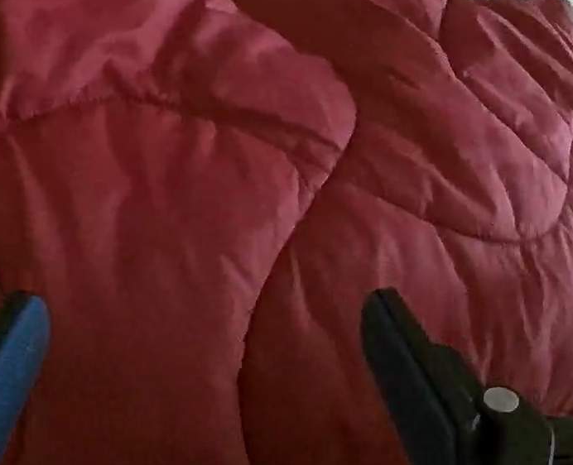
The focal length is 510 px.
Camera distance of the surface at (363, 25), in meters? Around 0.249 meters.
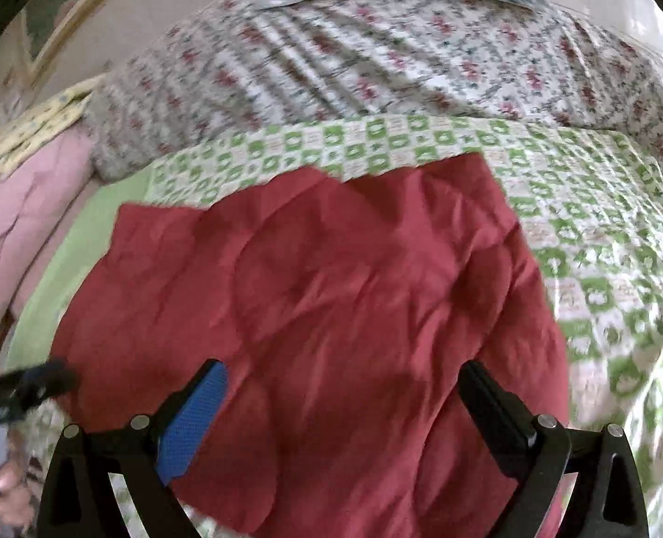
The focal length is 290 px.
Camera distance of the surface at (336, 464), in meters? Around 0.103 meters.
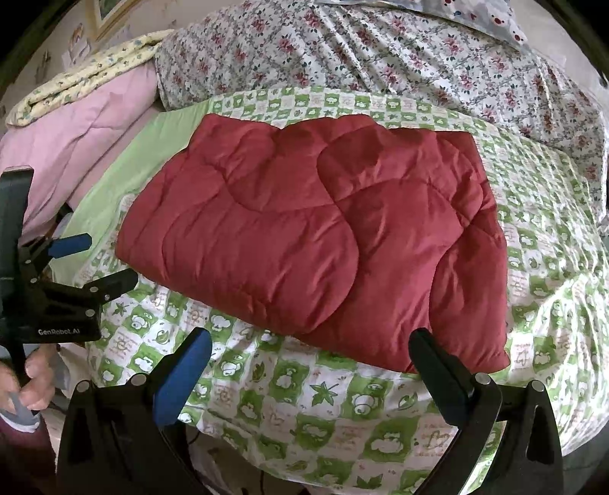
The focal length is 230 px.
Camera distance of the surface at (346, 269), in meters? Around 0.169 meters.
